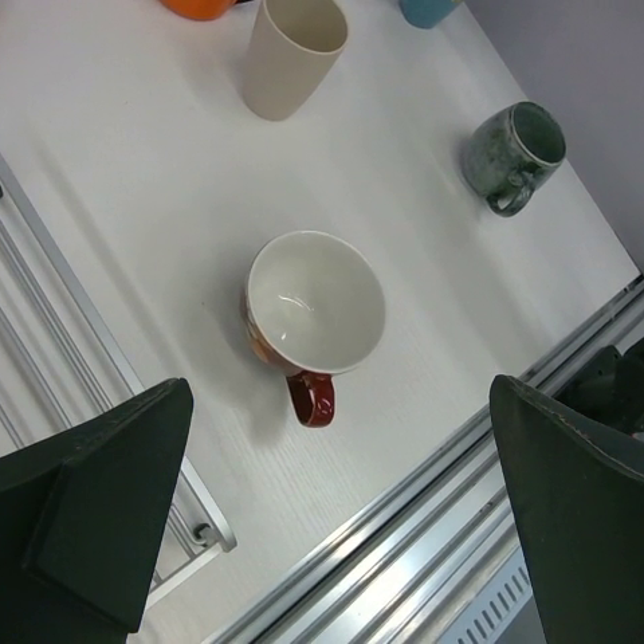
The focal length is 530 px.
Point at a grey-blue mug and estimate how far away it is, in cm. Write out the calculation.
Position in the image: (518, 148)
Opposite edges: (475, 192), (550, 117)
Size in the image = sqrt((550 - 475)^2 + (192 - 117)^2) = 106 px
Real size ≈ 11.1 cm
Depth = focal length * real size / size in the image = 530 * 11.1 / 106 = 55.5 cm
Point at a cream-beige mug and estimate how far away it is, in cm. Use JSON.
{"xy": [289, 47], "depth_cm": 41.9}
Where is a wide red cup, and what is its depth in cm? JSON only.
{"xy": [311, 298], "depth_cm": 45.2}
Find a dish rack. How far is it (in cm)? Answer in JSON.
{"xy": [14, 358], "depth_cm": 35.7}
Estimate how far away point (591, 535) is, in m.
0.089
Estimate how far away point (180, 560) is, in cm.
36.2
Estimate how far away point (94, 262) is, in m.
0.400
